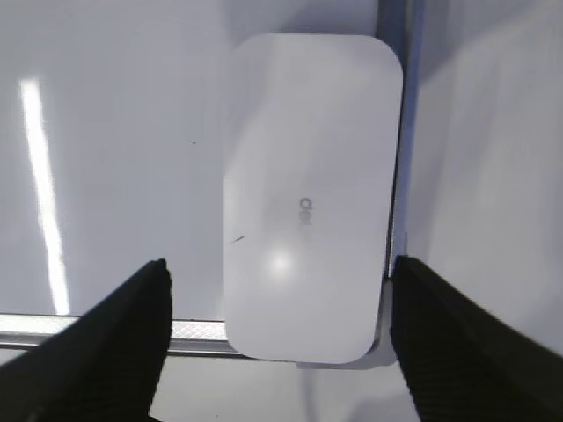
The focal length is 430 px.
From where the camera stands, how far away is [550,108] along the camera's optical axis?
0.18 metres

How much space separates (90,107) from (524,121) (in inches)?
7.31

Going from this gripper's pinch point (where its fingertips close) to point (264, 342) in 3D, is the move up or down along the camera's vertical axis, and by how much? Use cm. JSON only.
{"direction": "down", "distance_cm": 3.6}

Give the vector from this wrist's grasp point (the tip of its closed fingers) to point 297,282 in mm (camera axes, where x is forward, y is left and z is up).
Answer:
(46, -7, -9)

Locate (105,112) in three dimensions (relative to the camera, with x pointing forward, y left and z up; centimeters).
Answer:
(18.7, 7.7, 3.5)

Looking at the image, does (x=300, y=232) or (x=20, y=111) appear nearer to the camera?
(x=300, y=232)

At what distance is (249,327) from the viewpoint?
0.18 meters

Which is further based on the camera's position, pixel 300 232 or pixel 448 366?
pixel 300 232

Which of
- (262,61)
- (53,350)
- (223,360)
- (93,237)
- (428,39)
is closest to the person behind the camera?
(53,350)

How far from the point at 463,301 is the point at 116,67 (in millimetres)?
159

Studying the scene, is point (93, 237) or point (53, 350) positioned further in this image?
point (93, 237)

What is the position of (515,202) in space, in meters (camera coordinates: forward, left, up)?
(0.196, -0.104, -0.004)

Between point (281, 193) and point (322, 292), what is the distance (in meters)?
0.04

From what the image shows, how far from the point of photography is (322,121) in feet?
0.49

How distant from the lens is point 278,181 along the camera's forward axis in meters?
0.15

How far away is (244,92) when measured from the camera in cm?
15.1

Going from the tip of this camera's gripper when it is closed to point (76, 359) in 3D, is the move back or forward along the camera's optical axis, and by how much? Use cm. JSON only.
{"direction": "back", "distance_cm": 4.7}

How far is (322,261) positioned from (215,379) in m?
0.12

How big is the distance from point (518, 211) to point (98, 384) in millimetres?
185

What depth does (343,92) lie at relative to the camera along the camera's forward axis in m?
0.15

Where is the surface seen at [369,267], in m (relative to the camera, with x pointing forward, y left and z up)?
(0.163, -0.033, -0.028)

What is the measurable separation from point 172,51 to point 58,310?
0.14 meters

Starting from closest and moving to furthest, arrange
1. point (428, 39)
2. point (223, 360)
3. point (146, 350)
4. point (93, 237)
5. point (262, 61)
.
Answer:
point (146, 350), point (262, 61), point (428, 39), point (93, 237), point (223, 360)

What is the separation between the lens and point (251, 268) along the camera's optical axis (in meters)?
0.17

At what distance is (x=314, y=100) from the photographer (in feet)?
0.49

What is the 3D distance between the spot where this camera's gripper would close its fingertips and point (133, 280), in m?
0.04

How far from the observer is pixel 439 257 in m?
0.21
